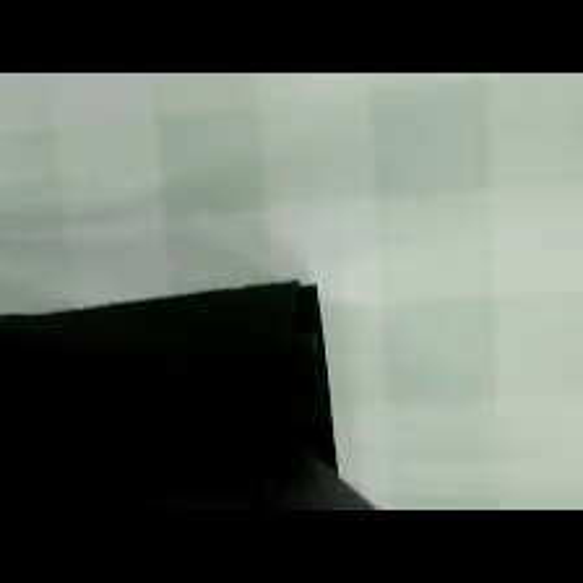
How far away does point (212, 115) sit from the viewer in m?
0.234

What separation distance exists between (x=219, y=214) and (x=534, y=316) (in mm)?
129

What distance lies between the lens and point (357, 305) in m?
0.241

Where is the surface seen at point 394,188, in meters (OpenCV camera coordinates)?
(0.054, -0.052, 0.229)

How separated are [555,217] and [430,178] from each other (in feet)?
0.160

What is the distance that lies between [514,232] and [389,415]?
8.6 cm

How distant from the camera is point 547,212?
22.5 centimetres

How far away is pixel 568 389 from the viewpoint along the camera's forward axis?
0.233m

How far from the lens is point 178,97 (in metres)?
0.236

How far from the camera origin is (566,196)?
0.737 feet

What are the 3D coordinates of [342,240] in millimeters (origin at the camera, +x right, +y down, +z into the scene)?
(36, -33, 238)

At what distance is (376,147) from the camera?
0.228m

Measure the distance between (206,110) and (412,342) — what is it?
0.123 meters

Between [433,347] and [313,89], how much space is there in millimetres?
111

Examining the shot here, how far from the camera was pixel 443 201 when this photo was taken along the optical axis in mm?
228

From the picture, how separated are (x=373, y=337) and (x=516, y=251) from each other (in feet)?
0.206

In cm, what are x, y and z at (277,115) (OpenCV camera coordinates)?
(0.9, -8.1, 23.1)

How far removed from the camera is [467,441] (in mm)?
241
